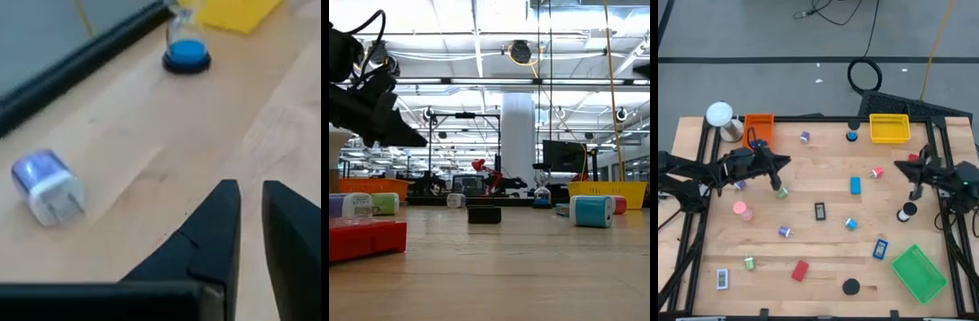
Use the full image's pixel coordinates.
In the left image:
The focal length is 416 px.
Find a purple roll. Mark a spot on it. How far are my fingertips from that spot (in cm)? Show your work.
Where the fingertips would meet: pixel (249, 194), depth ≈ 11.0 cm
Purple roll: pixel (48, 184), depth ≈ 23.2 cm
Ahead = object depth − fingertip depth = 23.2 − 11.0 = 12.2 cm
Right of the fingertips ≈ -10.1 cm
Down from the fingertips ≈ 1.6 cm
Straight-line distance = √(ahead² + right² + down²) = √(12.2² + (-10.1)² + 1.6²) = 15.9 cm
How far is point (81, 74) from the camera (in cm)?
36.9
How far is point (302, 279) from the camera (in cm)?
7.4
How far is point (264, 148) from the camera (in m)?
0.299
